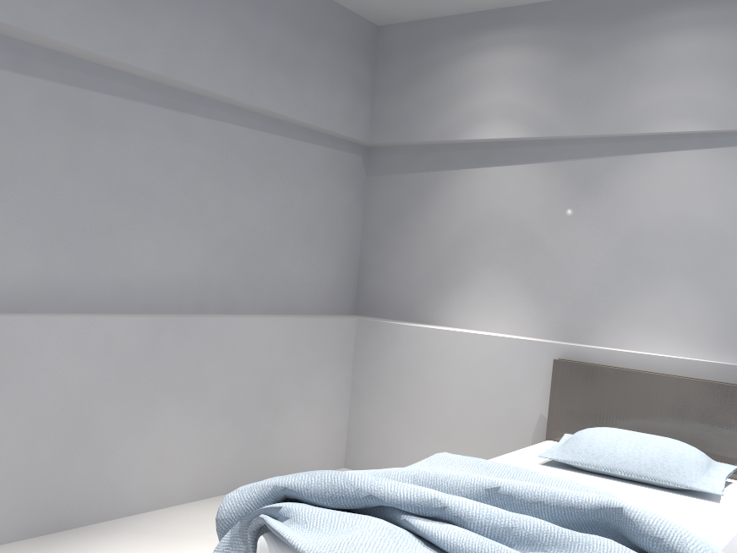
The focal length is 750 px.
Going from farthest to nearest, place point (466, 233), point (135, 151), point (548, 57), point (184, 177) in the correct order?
point (466, 233)
point (548, 57)
point (184, 177)
point (135, 151)

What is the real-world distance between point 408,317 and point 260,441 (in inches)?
48.1

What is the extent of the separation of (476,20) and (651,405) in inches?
92.1

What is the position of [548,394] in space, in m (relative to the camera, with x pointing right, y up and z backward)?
(0.94, -0.61, -3.95)

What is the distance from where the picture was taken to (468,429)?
164 inches

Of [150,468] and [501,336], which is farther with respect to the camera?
[501,336]

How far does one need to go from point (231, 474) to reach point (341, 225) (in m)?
1.68

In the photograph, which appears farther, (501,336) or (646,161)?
(501,336)

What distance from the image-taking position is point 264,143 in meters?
4.10

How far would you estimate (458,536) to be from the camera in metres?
2.01

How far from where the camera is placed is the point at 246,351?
3.86 m

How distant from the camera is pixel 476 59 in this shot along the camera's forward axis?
4.34 m

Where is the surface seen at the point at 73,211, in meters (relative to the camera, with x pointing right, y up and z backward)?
(-1.27, 0.28, -3.20)

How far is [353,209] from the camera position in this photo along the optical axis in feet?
15.7

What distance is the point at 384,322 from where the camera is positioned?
14.5ft

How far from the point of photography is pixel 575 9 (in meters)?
4.02

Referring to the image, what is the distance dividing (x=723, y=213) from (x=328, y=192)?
2.17 meters

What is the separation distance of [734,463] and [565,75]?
2.09 m

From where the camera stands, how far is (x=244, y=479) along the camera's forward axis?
12.8ft

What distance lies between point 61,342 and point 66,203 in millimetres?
596

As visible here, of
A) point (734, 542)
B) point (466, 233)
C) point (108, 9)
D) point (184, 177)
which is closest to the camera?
point (734, 542)

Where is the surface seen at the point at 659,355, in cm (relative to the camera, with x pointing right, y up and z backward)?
(141, -38, -369)

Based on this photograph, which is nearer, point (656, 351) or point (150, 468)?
point (150, 468)
